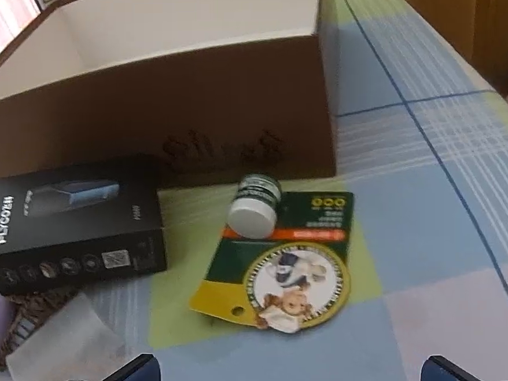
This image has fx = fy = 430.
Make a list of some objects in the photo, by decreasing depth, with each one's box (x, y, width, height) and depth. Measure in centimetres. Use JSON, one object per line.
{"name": "small pill bottle", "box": [227, 174, 55, 65], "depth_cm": 27.9}
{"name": "green and yellow packet", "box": [189, 192, 165, 142], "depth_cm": 27.3}

